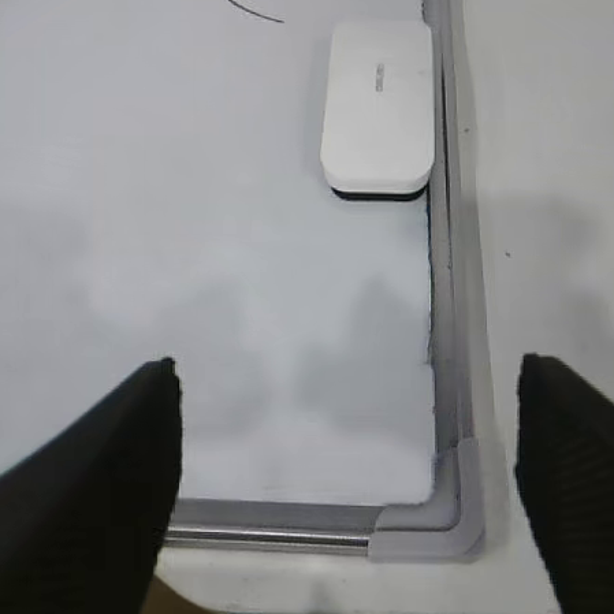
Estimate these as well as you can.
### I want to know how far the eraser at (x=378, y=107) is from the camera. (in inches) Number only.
15.0

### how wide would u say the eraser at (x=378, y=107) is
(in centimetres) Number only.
6.2

